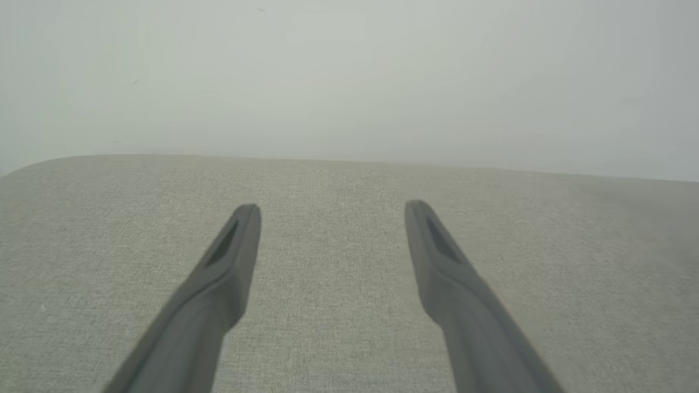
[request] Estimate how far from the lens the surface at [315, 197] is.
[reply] 38.7 centimeters
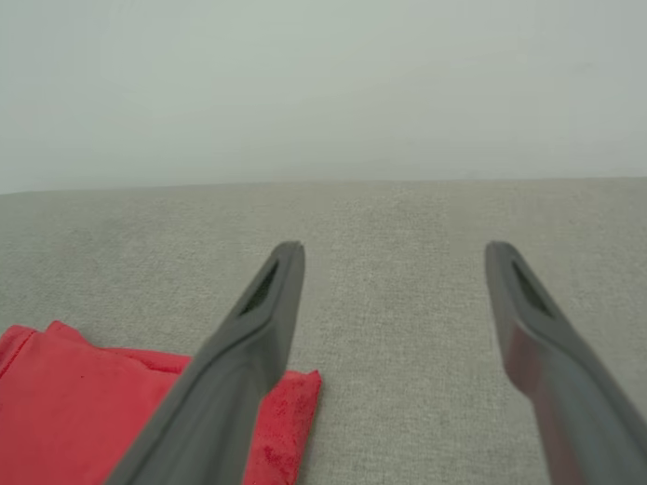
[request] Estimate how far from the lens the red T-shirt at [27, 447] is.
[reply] 27.0 centimeters
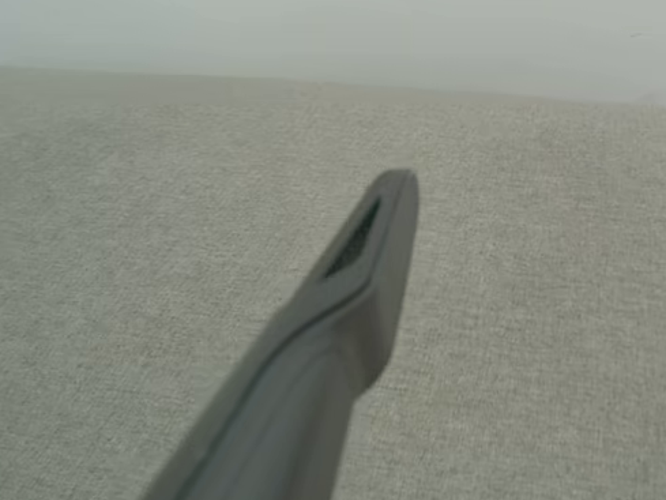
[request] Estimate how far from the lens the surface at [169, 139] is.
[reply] 47.4 centimeters
